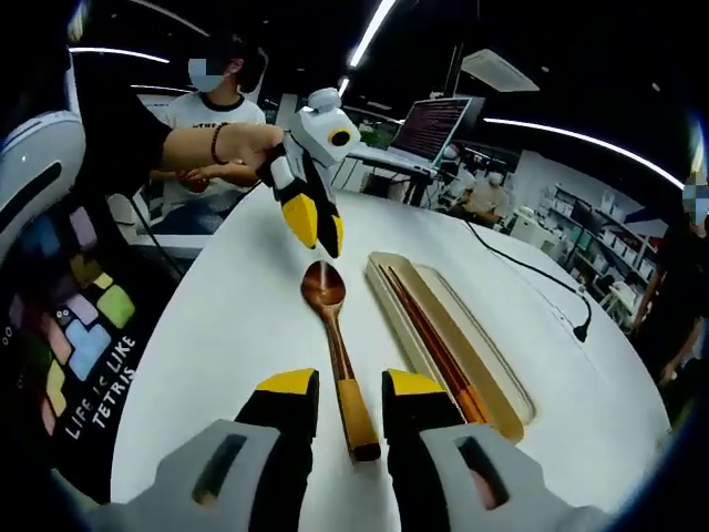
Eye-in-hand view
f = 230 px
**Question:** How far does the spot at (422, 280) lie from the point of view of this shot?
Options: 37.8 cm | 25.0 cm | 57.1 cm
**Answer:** 25.0 cm

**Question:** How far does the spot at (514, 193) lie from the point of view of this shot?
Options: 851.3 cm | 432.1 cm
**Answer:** 432.1 cm

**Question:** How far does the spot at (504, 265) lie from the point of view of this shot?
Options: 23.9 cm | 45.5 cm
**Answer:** 45.5 cm

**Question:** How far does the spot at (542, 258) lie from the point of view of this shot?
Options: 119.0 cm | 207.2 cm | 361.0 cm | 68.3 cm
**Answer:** 68.3 cm

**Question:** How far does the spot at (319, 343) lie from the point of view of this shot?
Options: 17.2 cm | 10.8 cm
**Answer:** 17.2 cm

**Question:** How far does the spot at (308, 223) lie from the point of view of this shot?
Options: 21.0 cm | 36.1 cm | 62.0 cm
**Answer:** 21.0 cm

